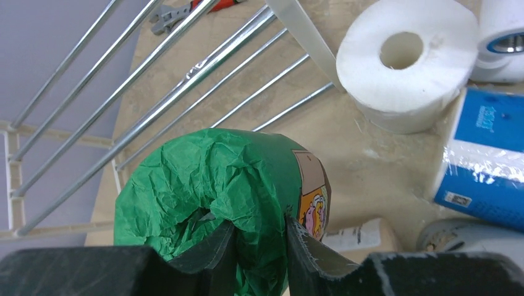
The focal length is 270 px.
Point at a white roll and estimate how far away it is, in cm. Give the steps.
Location: (406, 57)
Edges: (360, 15), (456, 95)
Apparent span = √((456 − 360)² + (95 − 15)²) = 125 px
Physical span ≈ 11.4 cm
Depth = focal length × physical span ÷ apparent span = 270 × 11.4 ÷ 125 = 24.6 cm
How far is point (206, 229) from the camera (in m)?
0.149
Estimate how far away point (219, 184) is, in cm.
12.9
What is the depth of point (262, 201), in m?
0.125
